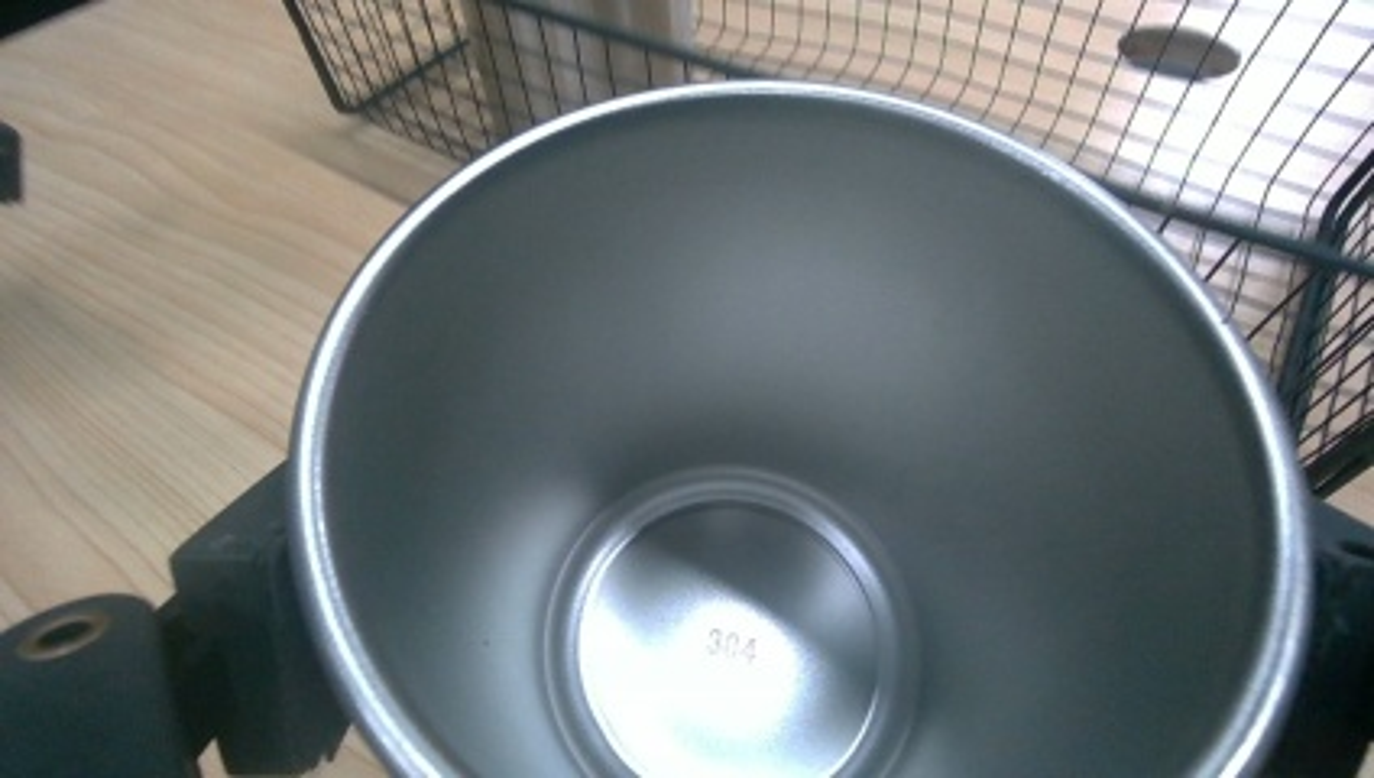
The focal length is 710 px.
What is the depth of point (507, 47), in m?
0.247
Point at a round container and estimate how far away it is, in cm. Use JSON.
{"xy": [795, 474], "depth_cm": 12.4}
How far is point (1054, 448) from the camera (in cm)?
8.8
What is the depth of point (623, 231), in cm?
9.3
